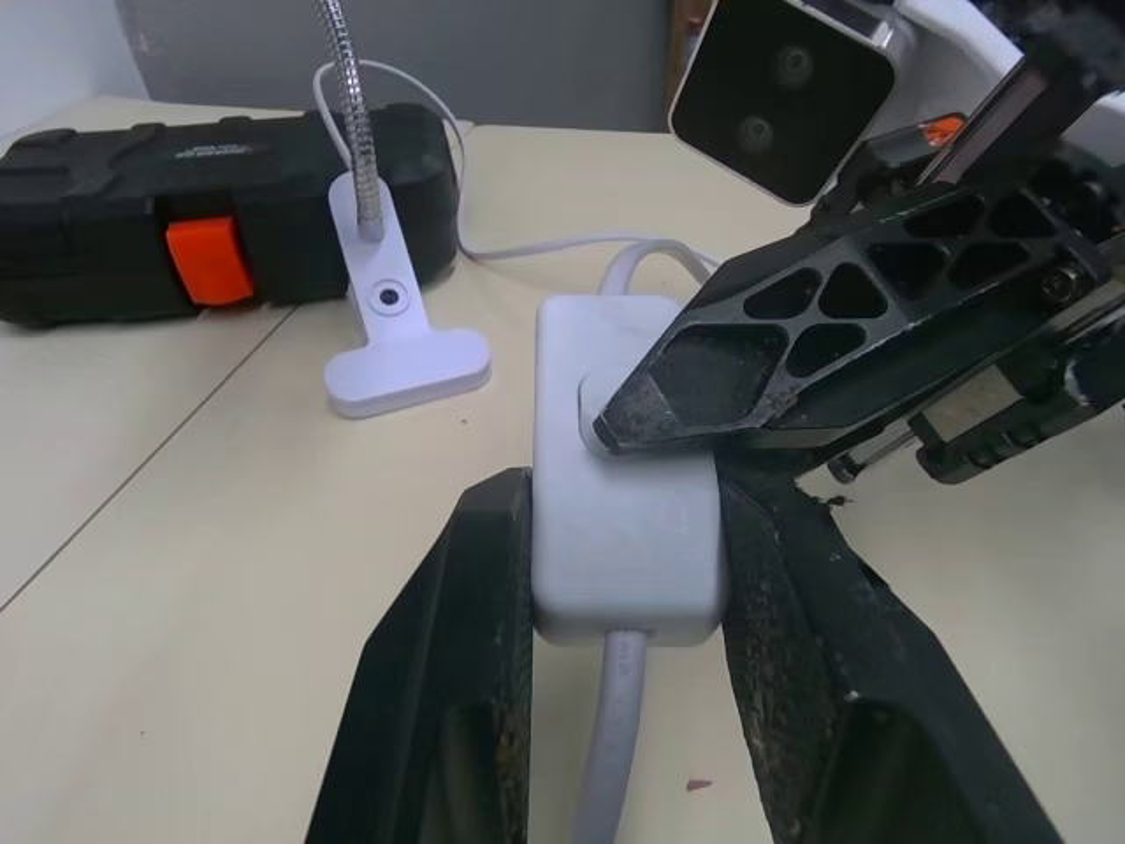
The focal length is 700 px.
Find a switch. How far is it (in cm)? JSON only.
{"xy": [624, 487], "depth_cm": 8.5}
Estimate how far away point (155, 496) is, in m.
0.266
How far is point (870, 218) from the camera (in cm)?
9.8
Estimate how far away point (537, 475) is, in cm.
8.8
